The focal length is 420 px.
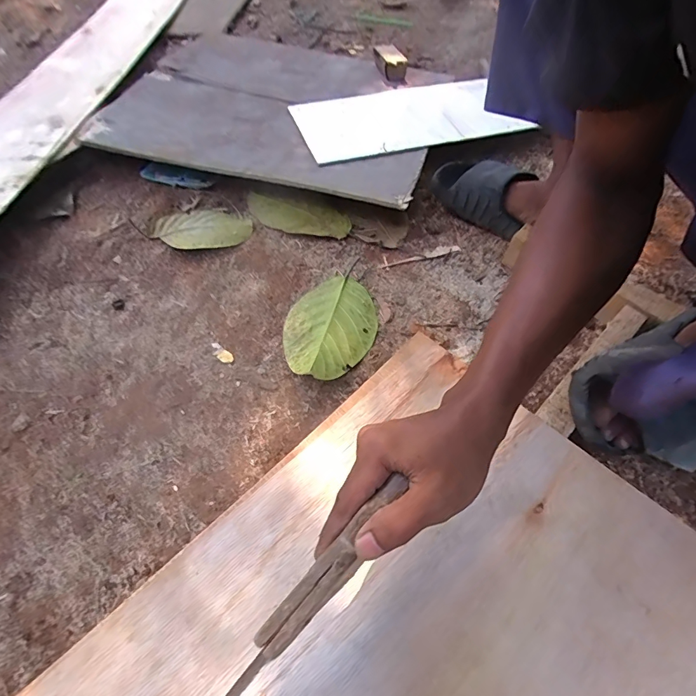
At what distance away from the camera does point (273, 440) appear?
0.49 meters

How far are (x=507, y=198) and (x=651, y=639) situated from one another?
21.35 inches

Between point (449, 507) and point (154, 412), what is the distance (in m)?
0.39

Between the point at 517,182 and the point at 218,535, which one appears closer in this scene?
the point at 218,535

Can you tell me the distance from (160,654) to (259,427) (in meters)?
0.23

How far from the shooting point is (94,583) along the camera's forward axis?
0.41 meters

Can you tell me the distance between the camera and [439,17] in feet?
3.70

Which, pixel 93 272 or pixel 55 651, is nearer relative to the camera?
pixel 55 651

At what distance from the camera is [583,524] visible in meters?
0.38

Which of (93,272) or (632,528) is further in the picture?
(93,272)

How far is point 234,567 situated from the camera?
1.152ft

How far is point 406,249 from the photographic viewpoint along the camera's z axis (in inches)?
26.34

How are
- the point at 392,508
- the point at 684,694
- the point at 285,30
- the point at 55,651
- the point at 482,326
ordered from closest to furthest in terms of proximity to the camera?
the point at 392,508, the point at 684,694, the point at 55,651, the point at 482,326, the point at 285,30

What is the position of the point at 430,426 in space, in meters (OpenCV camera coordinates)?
(0.056, 0.053, 0.283)

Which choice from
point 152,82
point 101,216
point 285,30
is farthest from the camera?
point 285,30

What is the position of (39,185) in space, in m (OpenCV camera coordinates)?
(-0.510, -0.268, 0.693)

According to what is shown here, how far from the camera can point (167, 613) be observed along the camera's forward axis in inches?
12.92

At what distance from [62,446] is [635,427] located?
24.76 inches

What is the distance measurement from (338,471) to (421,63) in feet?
3.31

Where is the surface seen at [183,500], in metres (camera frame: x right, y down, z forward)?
(-0.177, 0.164, 0.451)

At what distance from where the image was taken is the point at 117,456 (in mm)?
479

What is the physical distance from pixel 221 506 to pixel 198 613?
124 millimetres

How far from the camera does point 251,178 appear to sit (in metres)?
0.70
